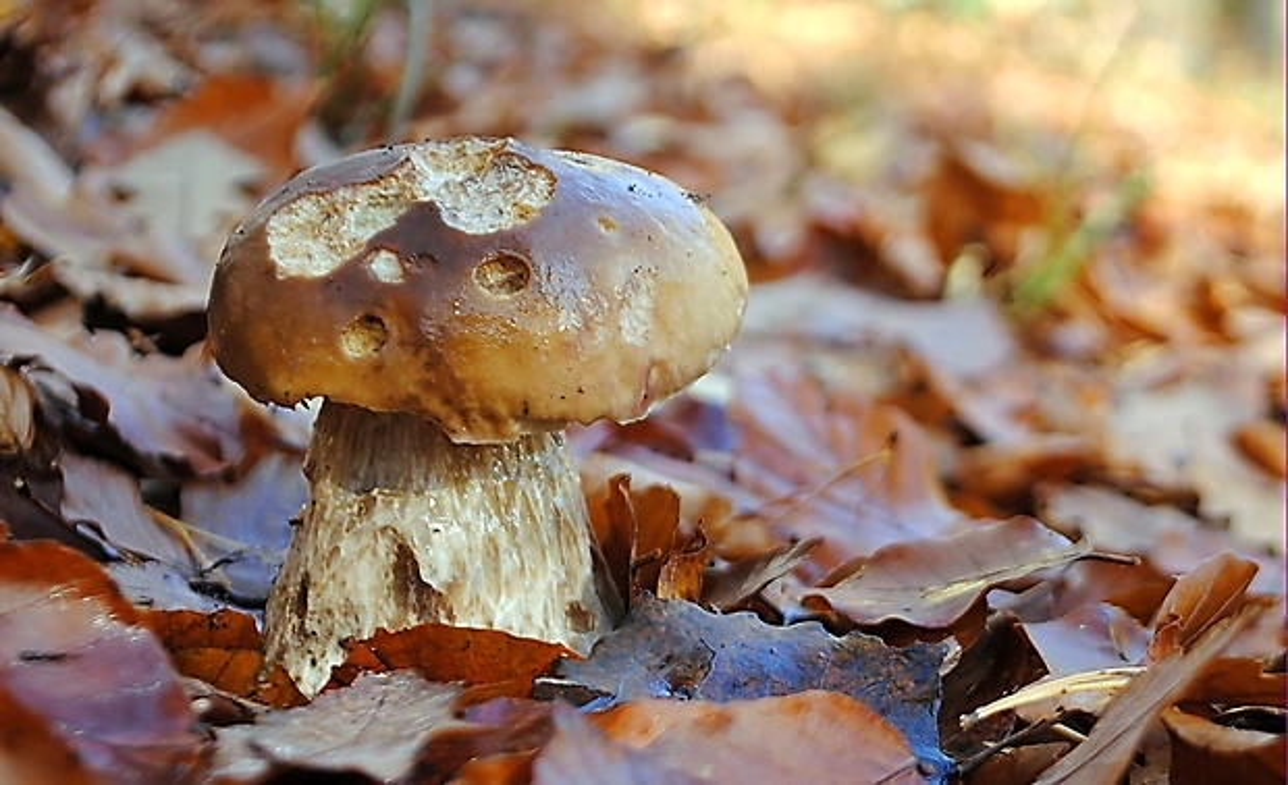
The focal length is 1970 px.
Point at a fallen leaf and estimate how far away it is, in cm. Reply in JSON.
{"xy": [761, 667], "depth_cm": 33.2}
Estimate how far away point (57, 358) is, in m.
0.41
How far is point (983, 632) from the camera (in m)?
0.37
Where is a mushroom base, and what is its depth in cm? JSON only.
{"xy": [431, 543], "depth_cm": 35.7}
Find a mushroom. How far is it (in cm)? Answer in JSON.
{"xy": [460, 374], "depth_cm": 32.3}
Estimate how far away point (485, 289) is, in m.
0.33
